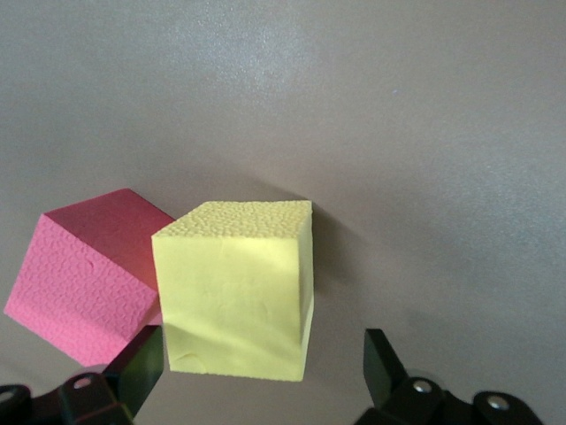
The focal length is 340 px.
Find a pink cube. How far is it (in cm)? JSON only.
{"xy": [85, 279], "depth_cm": 14.7}
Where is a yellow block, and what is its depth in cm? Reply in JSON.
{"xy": [236, 292], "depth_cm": 13.5}
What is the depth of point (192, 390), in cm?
23.1
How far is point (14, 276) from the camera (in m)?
0.23
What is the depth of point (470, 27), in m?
0.15
